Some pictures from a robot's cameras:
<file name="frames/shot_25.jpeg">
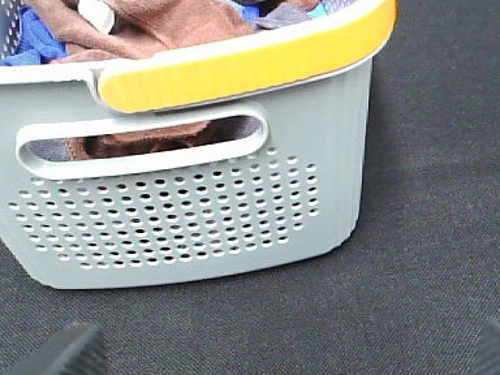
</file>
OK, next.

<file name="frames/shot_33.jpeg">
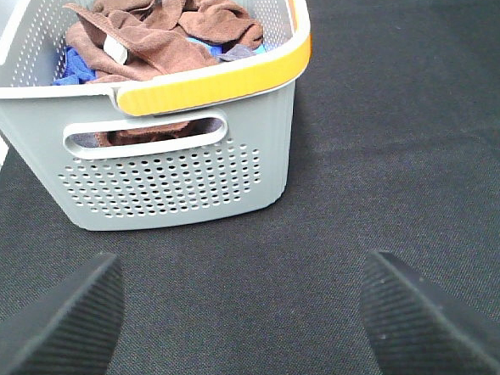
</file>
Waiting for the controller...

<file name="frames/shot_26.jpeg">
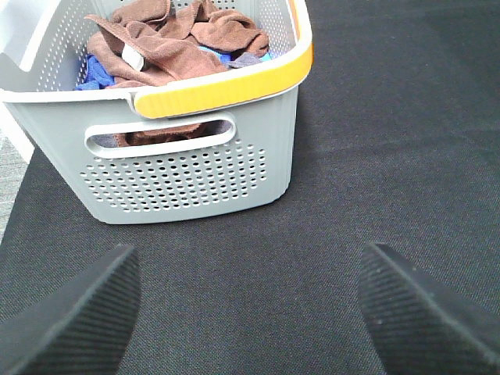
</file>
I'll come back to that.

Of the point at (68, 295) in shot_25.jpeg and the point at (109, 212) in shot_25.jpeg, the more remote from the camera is the point at (68, 295) in shot_25.jpeg.
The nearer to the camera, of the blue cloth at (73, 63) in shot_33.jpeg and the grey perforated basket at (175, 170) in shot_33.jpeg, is the grey perforated basket.
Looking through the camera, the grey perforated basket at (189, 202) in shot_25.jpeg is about 14in away.
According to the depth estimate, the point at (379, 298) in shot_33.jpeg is 4in from the camera.
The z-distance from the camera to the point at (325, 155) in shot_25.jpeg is 14in.
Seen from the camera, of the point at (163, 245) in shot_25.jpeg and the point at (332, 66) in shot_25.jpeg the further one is the point at (163, 245) in shot_25.jpeg.
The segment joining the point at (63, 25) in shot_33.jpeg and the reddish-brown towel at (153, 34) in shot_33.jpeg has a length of 6in.
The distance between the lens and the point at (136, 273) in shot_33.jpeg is 16in.
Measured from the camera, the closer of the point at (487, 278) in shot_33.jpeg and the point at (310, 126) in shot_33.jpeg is the point at (487, 278) in shot_33.jpeg.
